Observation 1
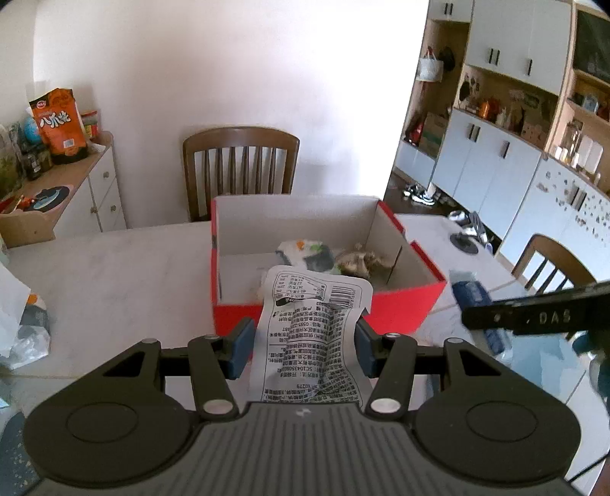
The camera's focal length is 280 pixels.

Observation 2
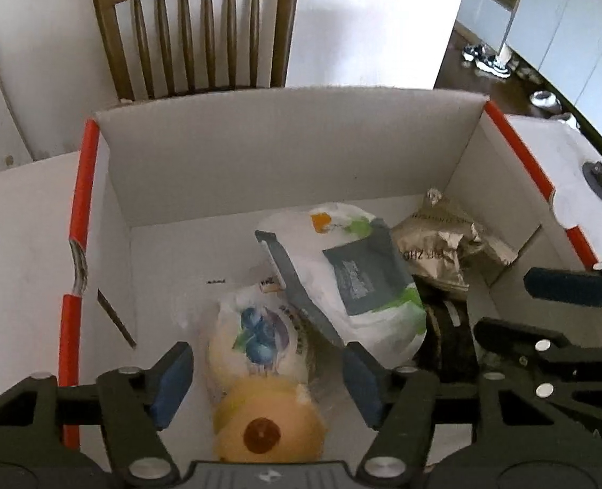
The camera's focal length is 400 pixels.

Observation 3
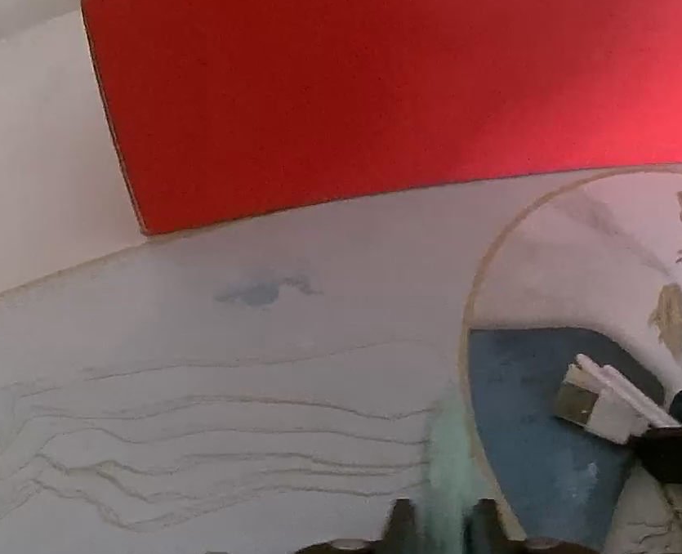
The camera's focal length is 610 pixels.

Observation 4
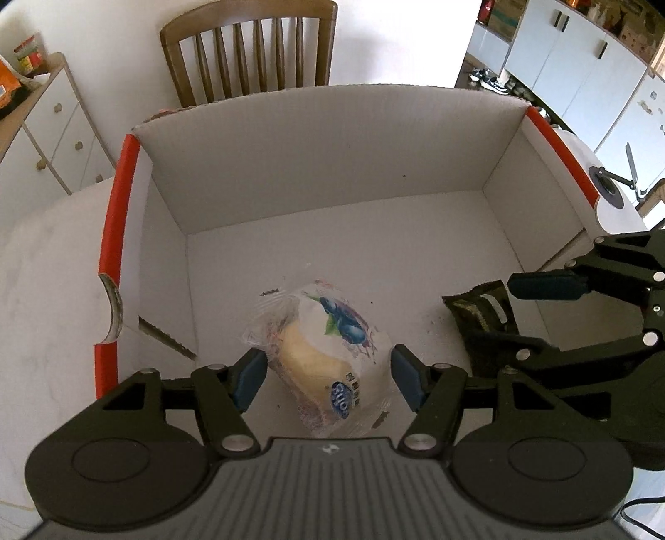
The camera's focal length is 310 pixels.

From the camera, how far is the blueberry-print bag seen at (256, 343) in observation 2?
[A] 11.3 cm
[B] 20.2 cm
B

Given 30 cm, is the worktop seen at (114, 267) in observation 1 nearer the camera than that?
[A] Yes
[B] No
B

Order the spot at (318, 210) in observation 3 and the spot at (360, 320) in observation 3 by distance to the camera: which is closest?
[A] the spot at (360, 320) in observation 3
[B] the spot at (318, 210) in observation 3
A

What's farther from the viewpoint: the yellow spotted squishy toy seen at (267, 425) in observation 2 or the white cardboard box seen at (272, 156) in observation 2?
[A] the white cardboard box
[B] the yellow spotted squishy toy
A

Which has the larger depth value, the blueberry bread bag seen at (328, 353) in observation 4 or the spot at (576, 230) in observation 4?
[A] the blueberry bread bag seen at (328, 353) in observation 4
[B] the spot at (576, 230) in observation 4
B

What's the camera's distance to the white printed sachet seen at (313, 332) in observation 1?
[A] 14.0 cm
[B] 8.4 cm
A

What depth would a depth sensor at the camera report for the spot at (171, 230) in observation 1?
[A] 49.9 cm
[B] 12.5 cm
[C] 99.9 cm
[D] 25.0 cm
A

